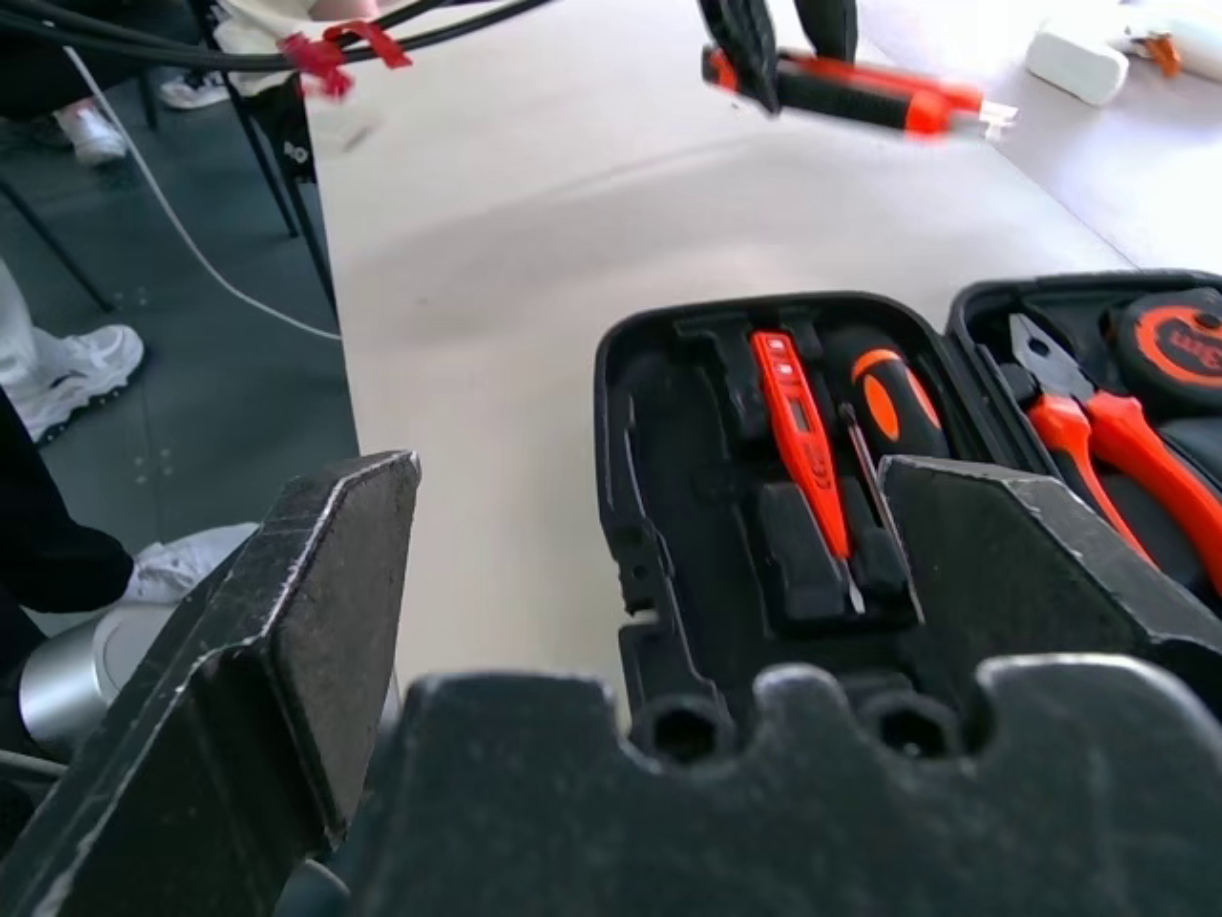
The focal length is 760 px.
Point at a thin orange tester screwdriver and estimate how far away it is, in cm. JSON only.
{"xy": [793, 430], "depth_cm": 27.2}
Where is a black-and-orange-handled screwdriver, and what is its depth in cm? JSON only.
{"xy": [881, 409], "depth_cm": 27.7}
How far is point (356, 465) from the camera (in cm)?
8.7
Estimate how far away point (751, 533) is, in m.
0.254
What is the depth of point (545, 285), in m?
0.356
